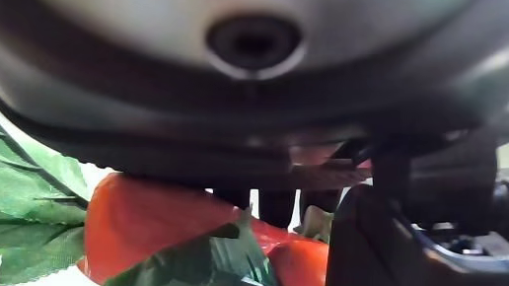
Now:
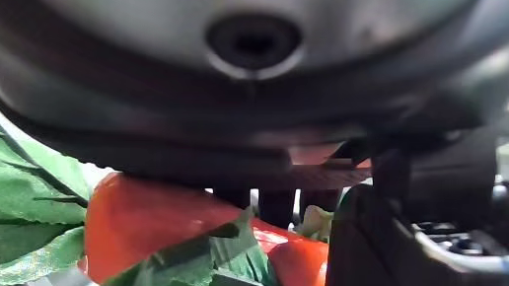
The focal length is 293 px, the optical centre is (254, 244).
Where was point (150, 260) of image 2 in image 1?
on the gripper
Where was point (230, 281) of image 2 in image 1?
moved
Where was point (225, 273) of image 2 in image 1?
moved
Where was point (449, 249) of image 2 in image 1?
on the gripper
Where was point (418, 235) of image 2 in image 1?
on the gripper
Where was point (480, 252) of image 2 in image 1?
on the gripper
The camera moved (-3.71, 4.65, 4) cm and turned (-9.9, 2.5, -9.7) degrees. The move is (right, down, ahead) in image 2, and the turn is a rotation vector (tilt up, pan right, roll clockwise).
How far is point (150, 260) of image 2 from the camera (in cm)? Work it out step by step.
In image 1: it moves with the camera, so can't triangulate
Depth by eye ≈ 7.2 cm
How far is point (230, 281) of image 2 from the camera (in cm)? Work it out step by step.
In image 1: it moved, so can't triangulate
Depth by eye ≈ 7.6 cm
